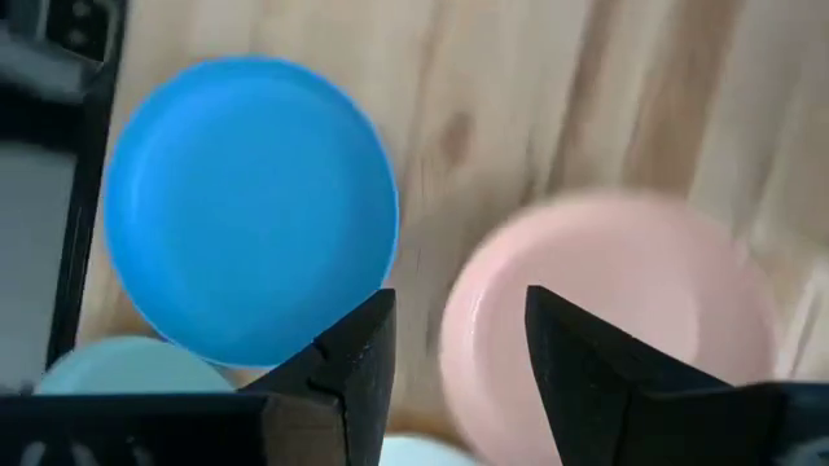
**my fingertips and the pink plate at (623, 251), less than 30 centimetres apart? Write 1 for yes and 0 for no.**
1

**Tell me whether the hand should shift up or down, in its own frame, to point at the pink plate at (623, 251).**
down

